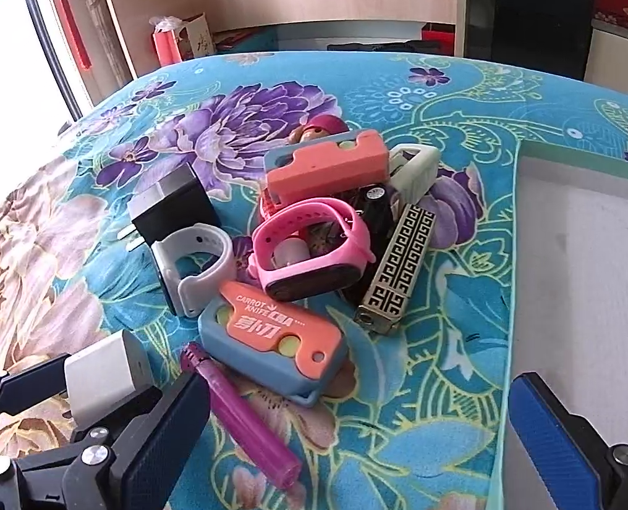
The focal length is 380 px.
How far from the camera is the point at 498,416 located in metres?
0.14

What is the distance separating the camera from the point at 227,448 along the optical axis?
15.0 centimetres

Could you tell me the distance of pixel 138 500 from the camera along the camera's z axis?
63 mm

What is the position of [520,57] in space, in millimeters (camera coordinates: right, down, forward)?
(661, -668, 993)

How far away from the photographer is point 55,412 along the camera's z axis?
172mm

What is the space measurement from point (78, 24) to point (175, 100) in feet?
3.98

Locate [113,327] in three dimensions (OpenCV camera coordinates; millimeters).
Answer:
(-123, 42, 205)

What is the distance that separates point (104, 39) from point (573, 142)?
162.3 centimetres

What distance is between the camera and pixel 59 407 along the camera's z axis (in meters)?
0.17

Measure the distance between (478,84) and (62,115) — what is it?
1.77m

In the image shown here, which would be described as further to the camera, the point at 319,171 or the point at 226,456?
the point at 319,171

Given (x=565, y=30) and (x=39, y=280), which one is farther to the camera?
(x=565, y=30)

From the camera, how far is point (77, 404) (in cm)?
14.7

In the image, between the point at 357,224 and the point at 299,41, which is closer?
the point at 357,224

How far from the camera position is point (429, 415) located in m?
0.15

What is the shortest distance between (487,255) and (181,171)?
0.644 feet

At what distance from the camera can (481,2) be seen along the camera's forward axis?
111.2 centimetres
